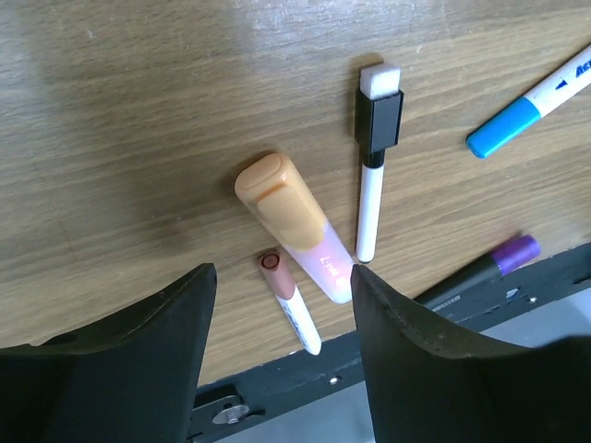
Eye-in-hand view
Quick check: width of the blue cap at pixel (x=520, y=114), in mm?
13mm
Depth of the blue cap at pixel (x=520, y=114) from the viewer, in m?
0.162m
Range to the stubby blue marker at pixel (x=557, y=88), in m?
0.158m
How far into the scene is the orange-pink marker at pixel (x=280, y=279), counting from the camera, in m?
0.177m
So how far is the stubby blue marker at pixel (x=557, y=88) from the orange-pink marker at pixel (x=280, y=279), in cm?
15.2cm
